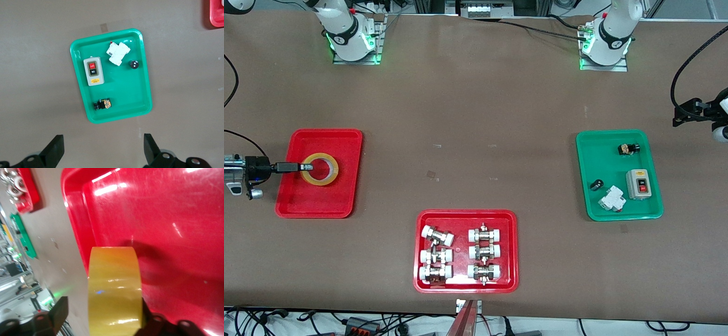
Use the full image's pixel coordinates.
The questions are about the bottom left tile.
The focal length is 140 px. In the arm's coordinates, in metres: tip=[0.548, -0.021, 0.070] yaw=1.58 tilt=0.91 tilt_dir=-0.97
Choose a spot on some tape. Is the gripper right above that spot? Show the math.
Tape: at (114, 272)
Where the gripper would land: (139, 273)
Error right in the image ≈ 0.017 m (measured in the arm's xy plane; from this camera angle, the point appears left of the landing spot)
Error up in the image ≈ 0.056 m
Image right, in the arm's axes = (cos(yaw), sin(yaw)) = (cos(1.58), sin(1.58)) = (-0.009, 1.000)
Image up, in the arm's axes = (-sin(yaw), cos(yaw)) = (-1.000, -0.009)
Move = error right × image right + error up × image up = 0.017 × (-0.009, 1.000) + 0.056 × (-1.000, -0.009) = (-0.056, 0.016) m
New position = tip + move = (0.548, -0.021) + (-0.056, 0.016) = (0.492, -0.005) m
Length of the move = √((-0.056)² + 0.016²) = 0.058 m
Lined up (within 0.02 m)? 0.058 ≥ 0.02, so no
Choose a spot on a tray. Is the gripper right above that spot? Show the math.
Tray: at (175, 220)
Where the gripper would land: (139, 273)
Error right in the image ≈ 0.033 m
Error up in the image ≈ 0.092 m
Image right, in the arm's axes = (cos(yaw), sin(yaw)) = (cos(1.58), sin(1.58)) = (-0.009, 1.000)
Image up, in the arm's axes = (-sin(yaw), cos(yaw)) = (-1.000, -0.009)
Move = error right × image right + error up × image up = 0.033 × (-0.009, 1.000) + 0.092 × (-1.000, -0.009) = (-0.092, 0.032) m
New position = tip + move = (0.548, -0.021) + (-0.092, 0.032) = (0.456, 0.011) m
Length of the move = √((-0.092)² + 0.032²) = 0.097 m
Lined up (within 0.02 m)? 0.097 ≥ 0.02, so no
